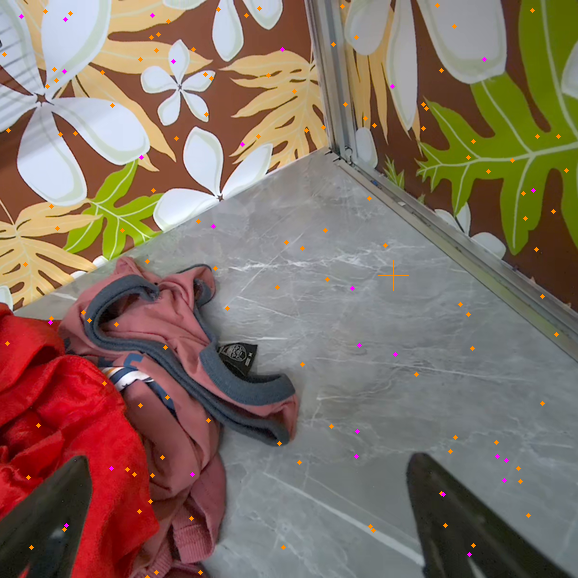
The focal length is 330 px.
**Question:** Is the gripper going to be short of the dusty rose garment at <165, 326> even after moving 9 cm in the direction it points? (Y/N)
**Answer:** Y

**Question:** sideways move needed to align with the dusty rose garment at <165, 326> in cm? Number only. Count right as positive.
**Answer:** -7.5

